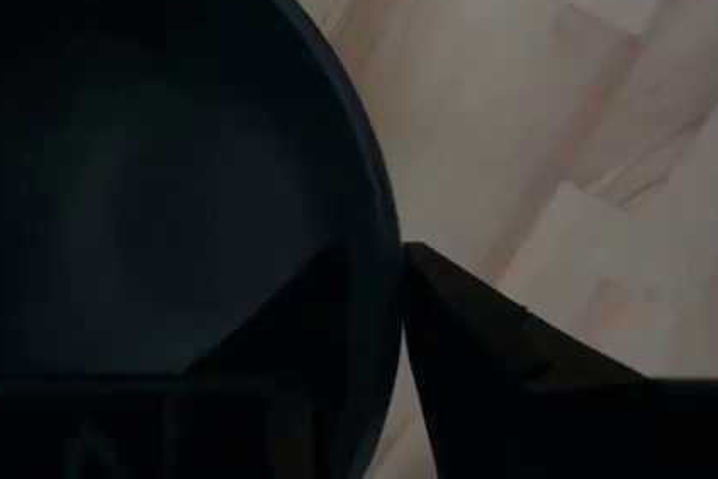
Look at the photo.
1. gap between jaw tips and the black bowl at (85, 162)?
[A] 109 millimeters [B] 71 millimeters
A
